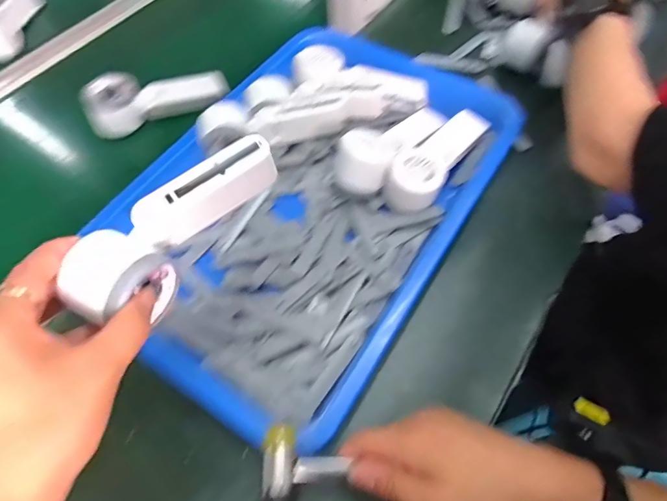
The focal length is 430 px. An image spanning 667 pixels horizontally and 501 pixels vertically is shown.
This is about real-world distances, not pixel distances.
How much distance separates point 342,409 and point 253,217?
0.750 ft

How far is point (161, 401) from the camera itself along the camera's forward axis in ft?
1.197

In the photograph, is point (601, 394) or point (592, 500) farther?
point (601, 394)

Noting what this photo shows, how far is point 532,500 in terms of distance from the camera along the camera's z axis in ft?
0.947

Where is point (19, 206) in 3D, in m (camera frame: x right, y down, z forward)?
(-0.414, -0.058, 0.569)

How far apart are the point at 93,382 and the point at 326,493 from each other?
0.759 ft

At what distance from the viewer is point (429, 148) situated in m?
0.474

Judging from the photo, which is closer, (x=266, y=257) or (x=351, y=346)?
(x=351, y=346)

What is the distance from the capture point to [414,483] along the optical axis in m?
0.303

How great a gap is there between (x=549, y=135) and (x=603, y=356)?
297 millimetres

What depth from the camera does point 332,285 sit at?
427 millimetres

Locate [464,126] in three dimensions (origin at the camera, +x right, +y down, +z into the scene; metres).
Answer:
(0.158, -0.149, 0.522)

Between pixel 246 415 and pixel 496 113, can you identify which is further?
pixel 496 113

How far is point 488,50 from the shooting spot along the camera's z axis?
0.635 m

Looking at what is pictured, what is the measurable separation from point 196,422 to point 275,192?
255mm

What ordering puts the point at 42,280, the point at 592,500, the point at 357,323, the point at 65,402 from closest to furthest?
the point at 65,402, the point at 42,280, the point at 592,500, the point at 357,323

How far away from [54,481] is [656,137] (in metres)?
0.444

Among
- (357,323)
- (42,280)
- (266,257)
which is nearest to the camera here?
(42,280)

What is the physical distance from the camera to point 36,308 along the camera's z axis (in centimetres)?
23.2

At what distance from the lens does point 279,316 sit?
1.360 ft

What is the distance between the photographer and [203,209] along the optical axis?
0.995ft

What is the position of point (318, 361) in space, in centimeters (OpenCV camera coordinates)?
(-1.4, 10.1, 39.2)

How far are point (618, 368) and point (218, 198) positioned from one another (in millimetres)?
510
